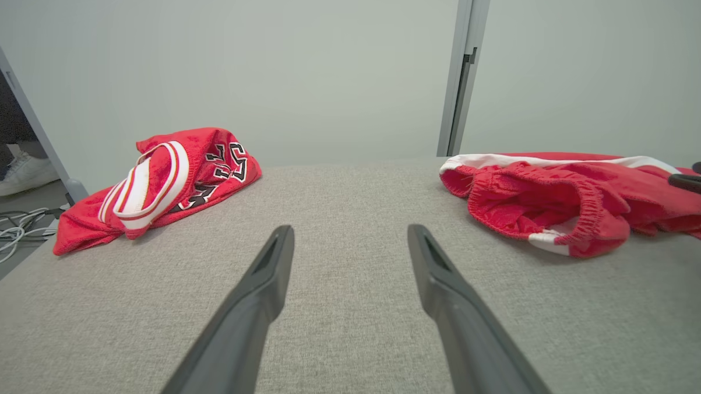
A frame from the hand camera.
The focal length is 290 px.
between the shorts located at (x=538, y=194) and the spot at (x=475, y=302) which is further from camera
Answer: shorts located at (x=538, y=194)
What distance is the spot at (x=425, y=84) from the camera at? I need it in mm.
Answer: 648
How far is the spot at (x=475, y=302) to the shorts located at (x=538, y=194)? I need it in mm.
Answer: 226
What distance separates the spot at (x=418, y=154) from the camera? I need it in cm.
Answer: 73.9
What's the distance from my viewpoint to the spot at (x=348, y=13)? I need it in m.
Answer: 0.566
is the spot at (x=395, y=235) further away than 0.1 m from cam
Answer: yes
